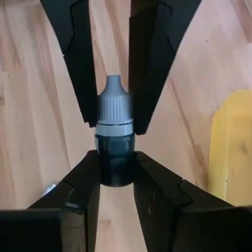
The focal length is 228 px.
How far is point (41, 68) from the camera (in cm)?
38.8
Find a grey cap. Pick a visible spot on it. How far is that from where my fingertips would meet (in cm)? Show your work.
Where the fingertips would meet: at (119, 162), depth ≈ 10.9 cm
Grey cap: at (113, 105), depth ≈ 9.5 cm
Forward = object depth − fingertip depth = 9.5 − 10.9 = -1.4 cm
Right of the fingertips ≈ -0.4 cm
Down from the fingertips ≈ -2.6 cm
Distance = √(forward² + right² + down²) = √((-1.4)² + (-0.4)² + (-2.6)²) = 3.0 cm
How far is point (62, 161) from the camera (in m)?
0.348
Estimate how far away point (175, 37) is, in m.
0.080
